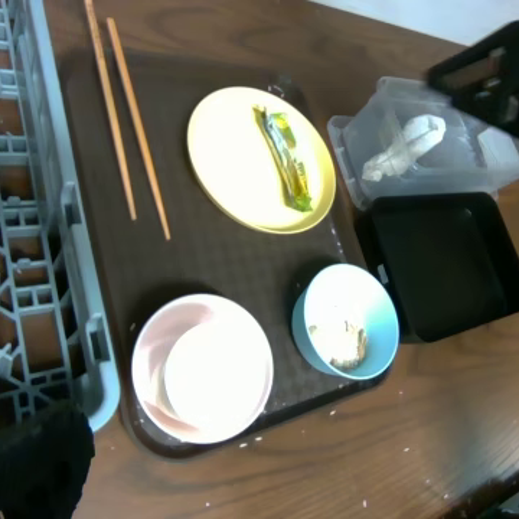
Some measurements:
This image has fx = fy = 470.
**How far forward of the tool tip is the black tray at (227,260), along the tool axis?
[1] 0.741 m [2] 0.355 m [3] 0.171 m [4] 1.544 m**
[2]

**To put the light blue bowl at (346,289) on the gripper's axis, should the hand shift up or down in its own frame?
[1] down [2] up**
[1]

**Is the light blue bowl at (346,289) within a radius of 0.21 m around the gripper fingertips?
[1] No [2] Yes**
[1]

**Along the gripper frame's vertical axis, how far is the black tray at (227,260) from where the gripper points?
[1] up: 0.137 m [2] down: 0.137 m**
[2]

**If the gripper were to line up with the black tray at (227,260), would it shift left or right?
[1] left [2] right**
[1]

